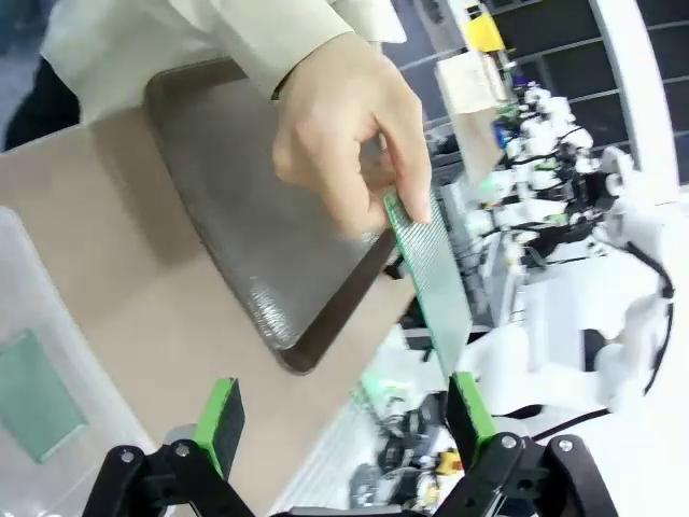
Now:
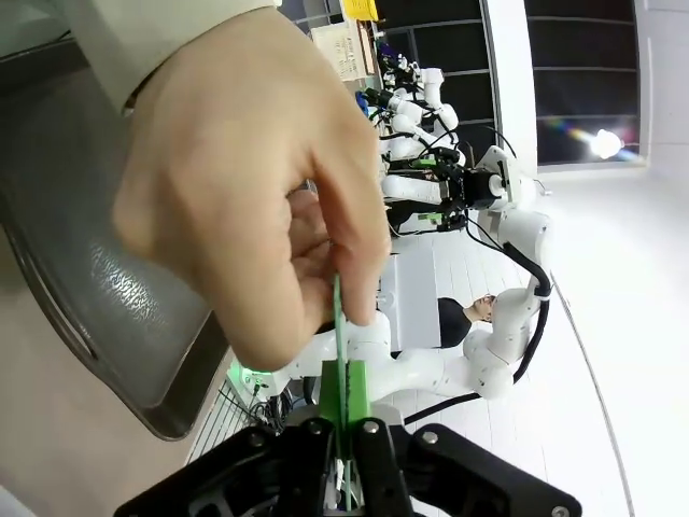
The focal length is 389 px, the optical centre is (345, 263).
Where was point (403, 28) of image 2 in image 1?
[531, 56]
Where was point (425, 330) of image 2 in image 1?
[569, 359]
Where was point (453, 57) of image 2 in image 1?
[584, 81]
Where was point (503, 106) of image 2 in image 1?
[638, 126]
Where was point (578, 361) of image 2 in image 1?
out of view
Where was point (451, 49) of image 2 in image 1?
[580, 72]
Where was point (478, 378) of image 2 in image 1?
[609, 392]
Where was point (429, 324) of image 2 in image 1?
[572, 353]
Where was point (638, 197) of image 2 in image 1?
out of view
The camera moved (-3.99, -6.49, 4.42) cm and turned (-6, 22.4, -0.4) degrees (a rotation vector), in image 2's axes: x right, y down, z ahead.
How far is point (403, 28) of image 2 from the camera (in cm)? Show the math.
Match in image 1: (531, 56)
Lens distortion: too large to triangulate
Estimated depth ≈ 449.5 cm
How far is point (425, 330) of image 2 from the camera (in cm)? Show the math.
Match in image 1: (569, 359)
Lens distortion: too large to triangulate
Estimated depth ≈ 214.1 cm
